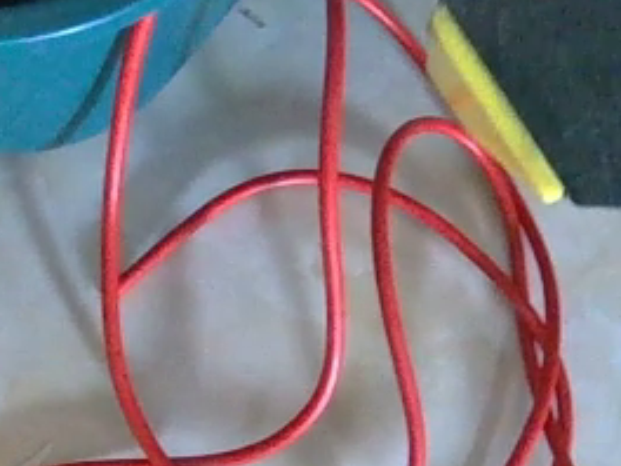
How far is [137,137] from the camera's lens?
0.198 m

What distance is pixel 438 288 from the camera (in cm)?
19.7

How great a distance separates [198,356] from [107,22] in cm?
7.3

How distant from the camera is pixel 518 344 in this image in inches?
7.69

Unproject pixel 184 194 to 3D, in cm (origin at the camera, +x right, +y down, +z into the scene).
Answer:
(-2.6, -0.8, 19.5)

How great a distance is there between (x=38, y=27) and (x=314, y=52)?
9.2cm

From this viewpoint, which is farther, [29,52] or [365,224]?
[365,224]

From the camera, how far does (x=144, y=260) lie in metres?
0.186

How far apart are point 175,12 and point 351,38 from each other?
6.8 cm

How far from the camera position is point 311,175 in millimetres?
196

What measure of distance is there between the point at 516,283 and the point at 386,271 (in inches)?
1.69

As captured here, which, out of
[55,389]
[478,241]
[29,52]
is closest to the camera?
[29,52]

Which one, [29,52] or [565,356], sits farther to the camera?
[565,356]

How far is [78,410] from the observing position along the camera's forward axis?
0.576 feet

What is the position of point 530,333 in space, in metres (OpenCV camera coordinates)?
(0.046, 0.021, 0.194)

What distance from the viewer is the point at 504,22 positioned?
126mm

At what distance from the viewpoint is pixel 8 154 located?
188mm
